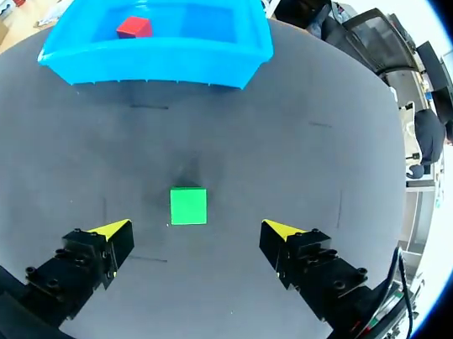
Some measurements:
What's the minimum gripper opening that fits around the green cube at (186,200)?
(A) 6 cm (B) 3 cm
(B)

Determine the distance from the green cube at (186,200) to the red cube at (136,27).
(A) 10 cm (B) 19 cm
(B)

